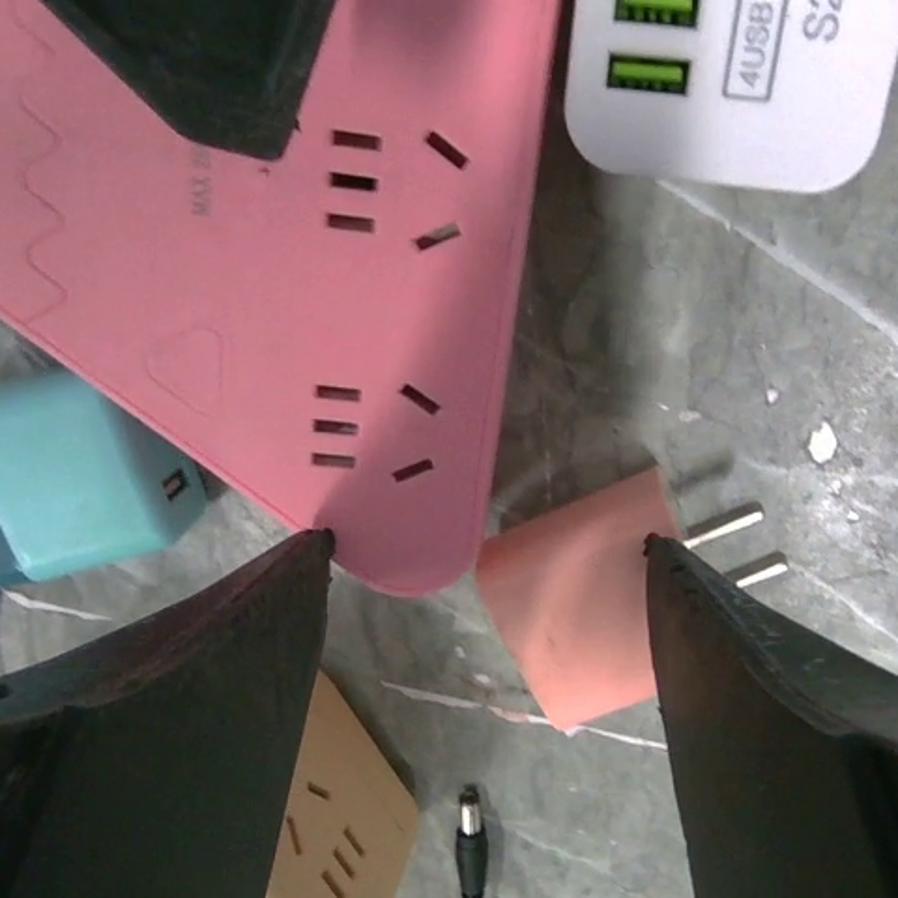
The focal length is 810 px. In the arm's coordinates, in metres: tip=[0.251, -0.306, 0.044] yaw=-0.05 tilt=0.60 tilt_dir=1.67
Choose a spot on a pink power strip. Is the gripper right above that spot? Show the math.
Pink power strip: at (274, 298)
Where the gripper would land: (487, 541)
Gap right in the picture ≈ -0.034 m
Gap up in the picture ≈ 0.045 m
Picture right, in the arm's axes = (cos(yaw), sin(yaw)) = (cos(-0.05), sin(-0.05)) = (0.999, -0.050)
Picture up, in the arm's axes = (-sin(yaw), cos(yaw)) = (0.050, 0.999)
Move = gap right × picture right + gap up × picture up = -0.034 × (0.999, -0.050) + 0.045 × (0.050, 0.999) = (-0.032, 0.047) m
New position = tip + move = (0.251, -0.306) + (-0.032, 0.047) = (0.219, -0.259) m
Distance to move = √((-0.032)² + 0.047²) = 0.057 m
Lined up (within 0.02 m)? 0.057 ≥ 0.02, so no
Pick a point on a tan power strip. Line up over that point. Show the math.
Tan power strip: at (347, 840)
Where the gripper would land: (487, 541)
Gap right in the picture ≈ -0.031 m
Gap up in the picture ≈ -0.073 m
Picture right, in the arm's axes = (cos(yaw), sin(yaw)) = (cos(-0.05), sin(-0.05)) = (0.999, -0.050)
Picture up, in the arm's axes = (-sin(yaw), cos(yaw)) = (0.050, 0.999)
Move = gap right × picture right + gap up × picture up = -0.031 × (0.999, -0.050) + (-0.073) × (0.050, 0.999) = (-0.035, -0.071) m
New position = tip + move = (0.251, -0.306) + (-0.035, -0.071) = (0.216, -0.377) m
Distance to move = √((-0.035)² + (-0.071)²) = 0.079 m
Lined up already (within 0.02 m)? 0.079 ≥ 0.02, so no
